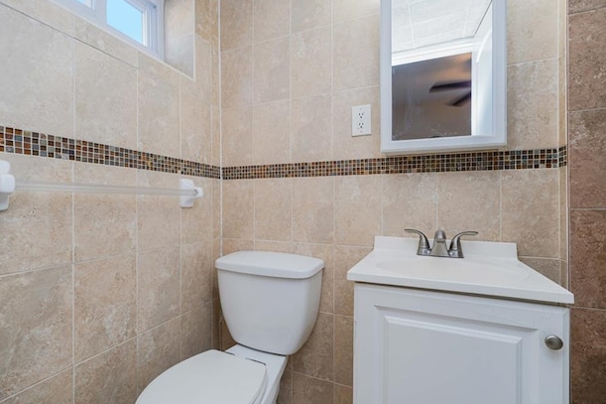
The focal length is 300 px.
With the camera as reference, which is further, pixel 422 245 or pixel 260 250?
pixel 260 250

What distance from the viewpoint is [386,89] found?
1112 mm

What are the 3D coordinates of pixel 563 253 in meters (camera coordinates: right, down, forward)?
(0.85, 0.17, 0.97)

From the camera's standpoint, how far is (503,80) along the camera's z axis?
0.97 m

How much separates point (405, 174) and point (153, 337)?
1163 millimetres

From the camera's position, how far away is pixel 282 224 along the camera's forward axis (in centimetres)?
138

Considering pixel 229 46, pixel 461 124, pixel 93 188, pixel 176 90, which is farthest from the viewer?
pixel 229 46

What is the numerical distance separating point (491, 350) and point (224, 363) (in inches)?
32.6

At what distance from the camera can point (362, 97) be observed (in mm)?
1218

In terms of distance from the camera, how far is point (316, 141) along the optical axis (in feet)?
4.29

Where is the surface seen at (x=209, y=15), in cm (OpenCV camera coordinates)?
(-45, -91, 144)

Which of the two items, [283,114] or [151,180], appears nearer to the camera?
[151,180]

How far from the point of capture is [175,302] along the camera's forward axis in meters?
1.24

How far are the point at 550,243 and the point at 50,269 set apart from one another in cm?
156

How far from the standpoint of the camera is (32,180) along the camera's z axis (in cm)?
79

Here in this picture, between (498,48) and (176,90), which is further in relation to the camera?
(176,90)

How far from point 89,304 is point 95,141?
0.51 metres

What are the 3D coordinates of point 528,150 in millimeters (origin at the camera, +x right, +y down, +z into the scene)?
(772, -177, 1018)

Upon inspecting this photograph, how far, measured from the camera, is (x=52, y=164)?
0.84 meters

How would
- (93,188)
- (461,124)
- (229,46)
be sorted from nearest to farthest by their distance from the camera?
(93,188) < (461,124) < (229,46)

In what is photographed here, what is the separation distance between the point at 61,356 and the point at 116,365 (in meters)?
0.20

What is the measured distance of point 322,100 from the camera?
129 cm

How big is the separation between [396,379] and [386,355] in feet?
0.21
